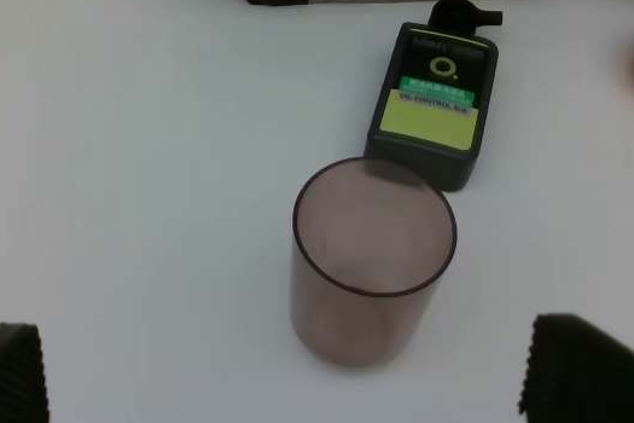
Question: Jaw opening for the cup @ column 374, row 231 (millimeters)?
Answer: 63 millimetres

